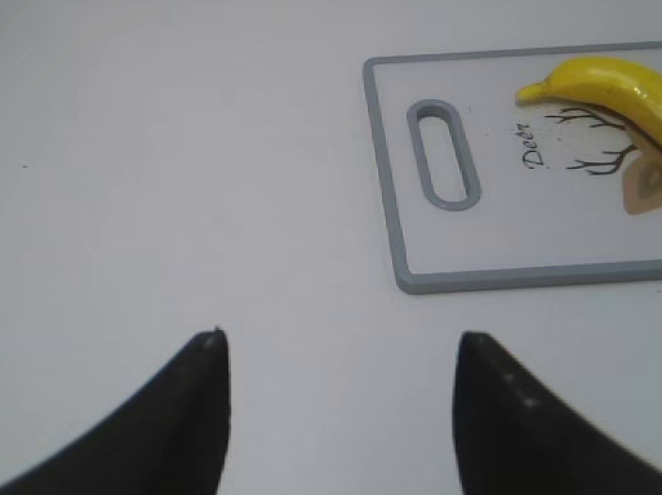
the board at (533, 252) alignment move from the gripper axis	0.126 m to the right, 0.093 m down
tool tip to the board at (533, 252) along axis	0.269 m
